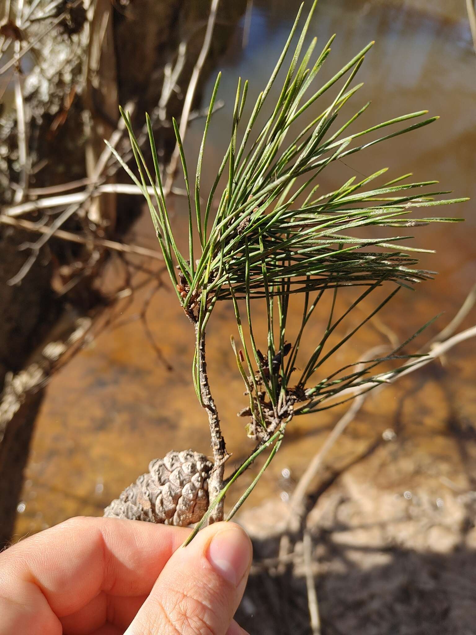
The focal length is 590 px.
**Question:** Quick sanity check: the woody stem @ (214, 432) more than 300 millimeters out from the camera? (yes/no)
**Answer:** No

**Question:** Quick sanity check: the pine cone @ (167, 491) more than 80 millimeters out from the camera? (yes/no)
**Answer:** Yes

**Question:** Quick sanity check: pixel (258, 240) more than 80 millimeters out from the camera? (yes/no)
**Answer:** Yes

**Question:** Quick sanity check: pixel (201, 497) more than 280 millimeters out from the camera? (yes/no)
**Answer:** No

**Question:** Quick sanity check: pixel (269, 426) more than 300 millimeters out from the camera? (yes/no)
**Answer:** No

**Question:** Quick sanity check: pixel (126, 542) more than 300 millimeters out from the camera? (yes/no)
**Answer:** No

